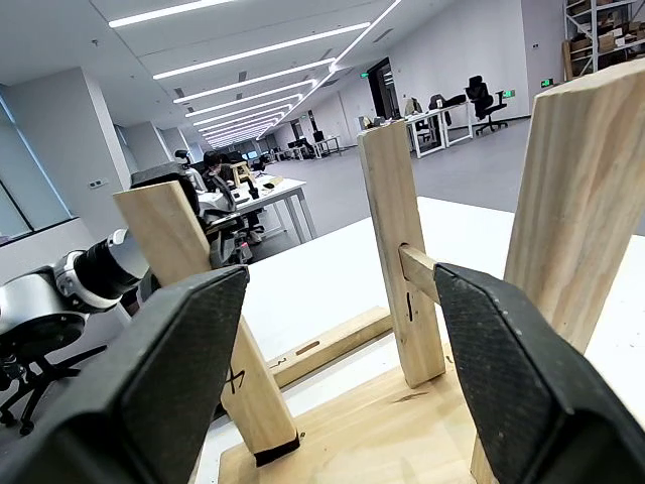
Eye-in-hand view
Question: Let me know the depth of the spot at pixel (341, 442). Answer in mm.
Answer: 249 mm from the camera.

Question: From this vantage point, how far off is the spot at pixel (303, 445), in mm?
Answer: Looks like 258 mm.

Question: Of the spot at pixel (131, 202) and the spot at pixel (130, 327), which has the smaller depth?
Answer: the spot at pixel (130, 327)

